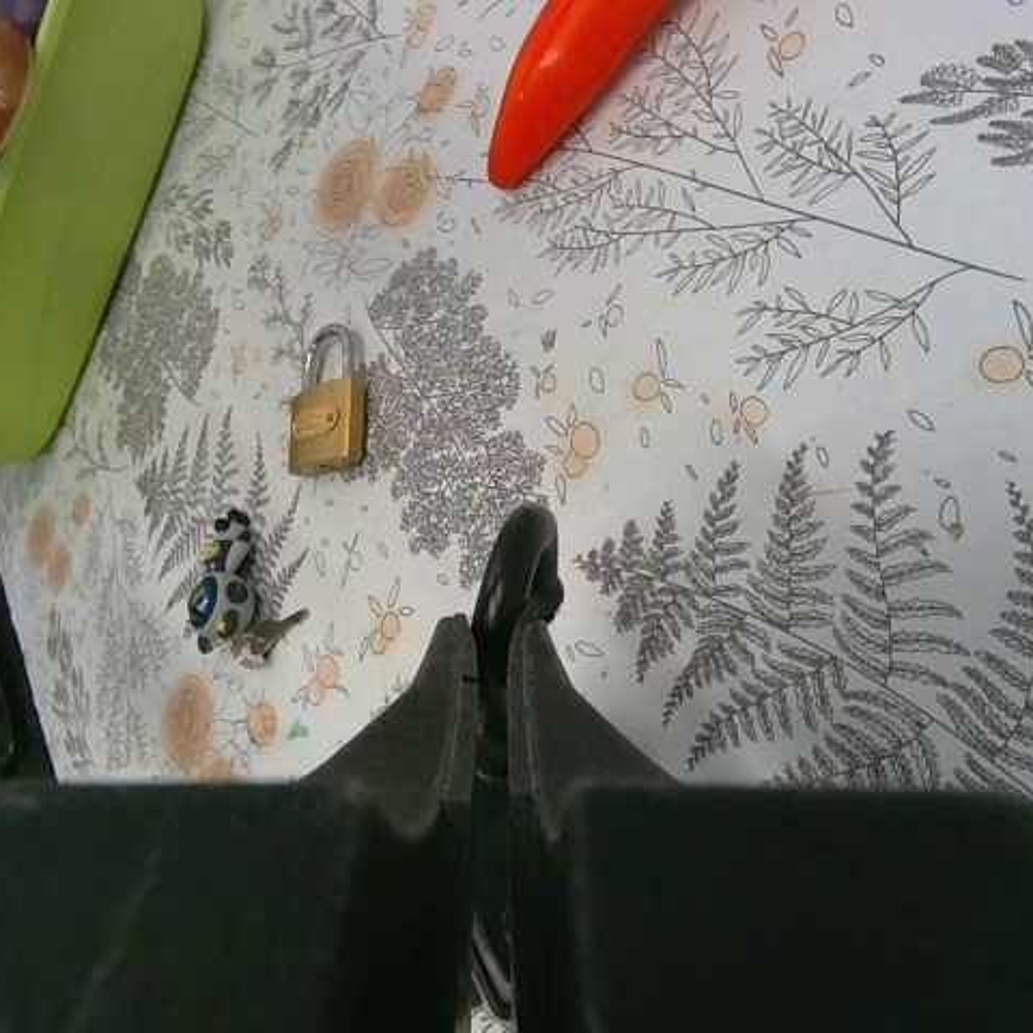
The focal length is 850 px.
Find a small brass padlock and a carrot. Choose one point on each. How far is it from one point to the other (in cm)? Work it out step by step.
Small brass padlock: pixel (330, 407), depth ~ 31.2 cm
Carrot: pixel (579, 41), depth ~ 24.5 cm
Difference in the image plane ~ 13.0 cm
Depth difference = 31.2 - 24.5 = 6.7 cm
Straight-line distance = sqrt(difference in the image plane**2 + depth difference**2) = sqrt(13.0**2 + 6.7**2) = 14.6 cm
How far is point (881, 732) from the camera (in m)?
0.182
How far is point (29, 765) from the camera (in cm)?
47.1
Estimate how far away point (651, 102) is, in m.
0.250
